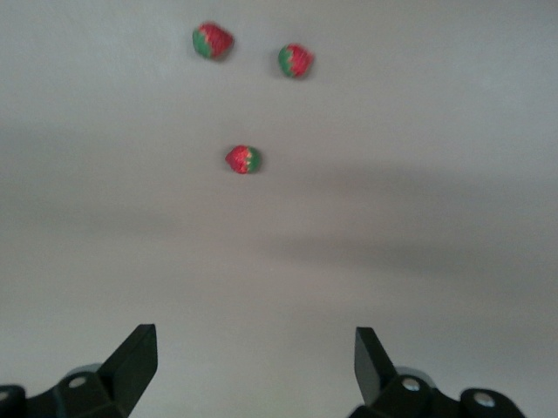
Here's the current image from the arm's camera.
**Question:** Locate a single strawberry with one point. If it isn't there, say "unknown".
**Answer:** (244, 158)

**Question:** Please compute the straight-line distance between the spot at pixel (211, 104) and the spot at pixel (28, 143). Round it.
**Answer:** around 0.22 metres

**Question:** Depth reading at the spot at pixel (44, 315)? Round it.
**Answer:** around 0.47 metres

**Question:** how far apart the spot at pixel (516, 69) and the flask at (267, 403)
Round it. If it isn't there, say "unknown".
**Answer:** unknown

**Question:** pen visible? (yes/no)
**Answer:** no

